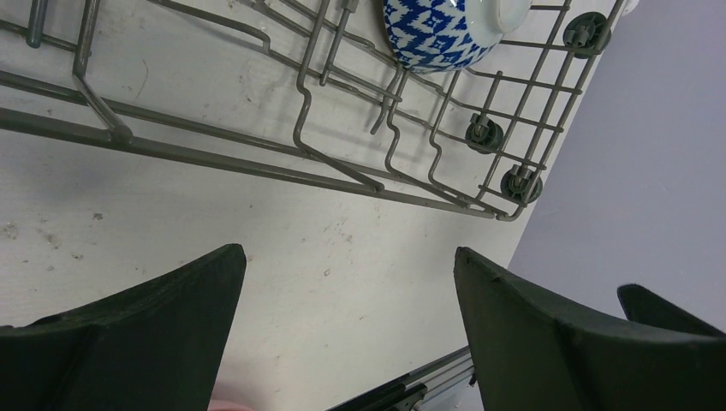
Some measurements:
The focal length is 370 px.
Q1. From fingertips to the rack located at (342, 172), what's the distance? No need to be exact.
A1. 13 centimeters

